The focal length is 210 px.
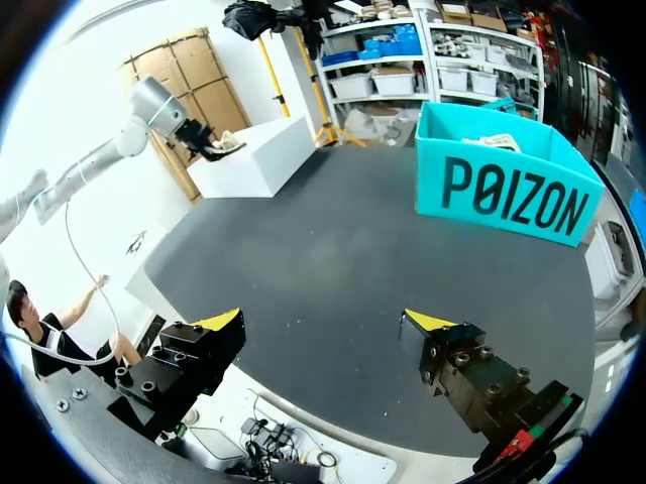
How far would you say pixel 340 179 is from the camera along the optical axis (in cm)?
53.6

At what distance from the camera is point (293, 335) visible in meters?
0.287

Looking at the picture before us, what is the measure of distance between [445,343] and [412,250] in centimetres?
28.4

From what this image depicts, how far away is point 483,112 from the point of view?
0.353 meters

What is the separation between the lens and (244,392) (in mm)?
795

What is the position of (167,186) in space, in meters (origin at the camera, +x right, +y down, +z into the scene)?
(-1.136, -0.388, 1.199)

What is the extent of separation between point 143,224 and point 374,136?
2437mm

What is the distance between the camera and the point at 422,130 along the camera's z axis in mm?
349

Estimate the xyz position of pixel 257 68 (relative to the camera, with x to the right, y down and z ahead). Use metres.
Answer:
(-0.676, -1.742, 1.564)

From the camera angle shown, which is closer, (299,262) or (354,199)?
(299,262)

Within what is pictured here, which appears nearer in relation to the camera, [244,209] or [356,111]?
[244,209]

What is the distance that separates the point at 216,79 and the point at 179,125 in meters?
1.340

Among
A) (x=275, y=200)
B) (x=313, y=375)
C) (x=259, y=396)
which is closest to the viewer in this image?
(x=313, y=375)

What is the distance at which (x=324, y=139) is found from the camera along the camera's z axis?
232.4 cm

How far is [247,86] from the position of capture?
147.7 cm

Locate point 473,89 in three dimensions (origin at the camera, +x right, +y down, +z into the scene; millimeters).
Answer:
(1450, -1464, 1289)

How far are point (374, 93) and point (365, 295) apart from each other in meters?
2.381

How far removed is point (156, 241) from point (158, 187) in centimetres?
47.7

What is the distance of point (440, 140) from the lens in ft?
0.846

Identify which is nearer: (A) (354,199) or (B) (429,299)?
(B) (429,299)

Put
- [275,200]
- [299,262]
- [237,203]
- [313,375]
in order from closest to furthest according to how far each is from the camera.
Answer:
1. [313,375]
2. [299,262]
3. [275,200]
4. [237,203]

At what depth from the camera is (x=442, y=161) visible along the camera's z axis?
0.281 m

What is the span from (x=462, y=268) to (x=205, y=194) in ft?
2.690
